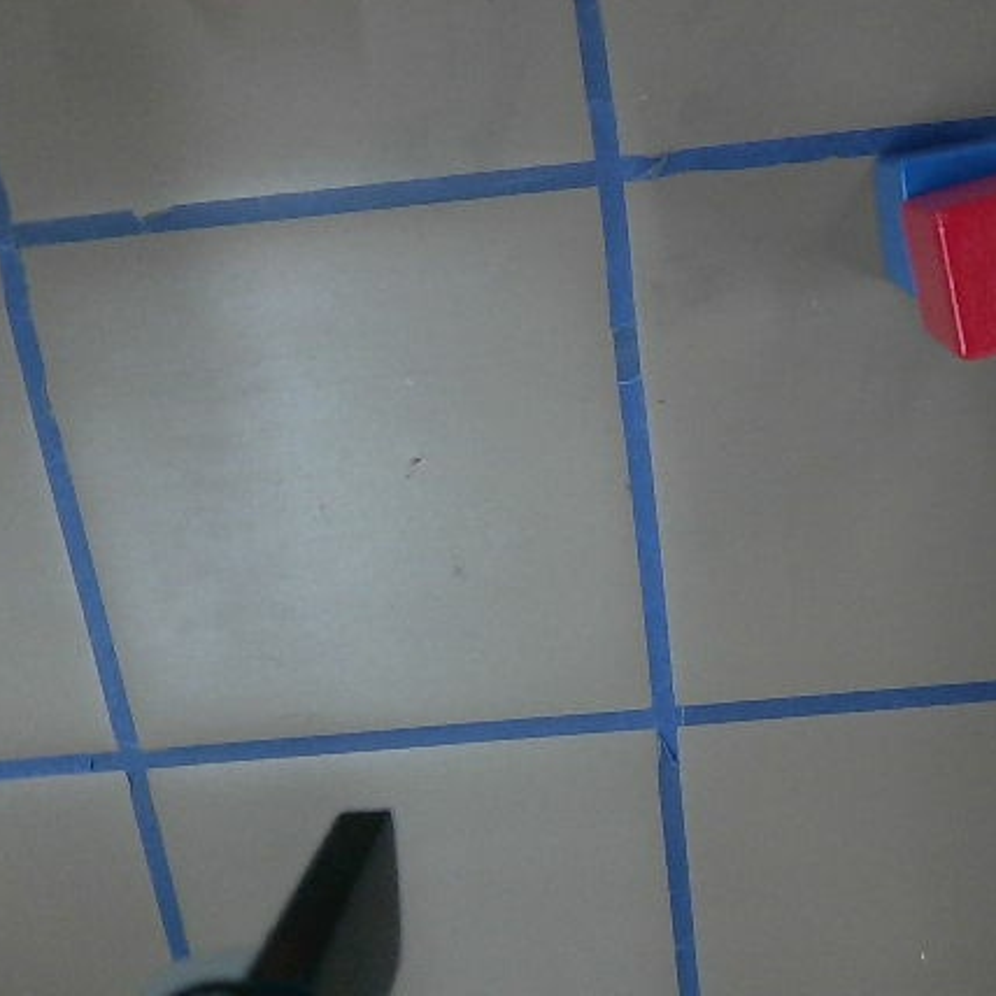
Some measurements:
distance from camera to the blue block @ (904, 175), in mm?
Answer: about 376mm
Relative to the claw's center line in the wrist camera, how far up or down is the blue block @ (904, 175), in mm?
Answer: 124mm up
Would the gripper have to move left or right to meet the blue block @ (904, 175)?
Answer: right
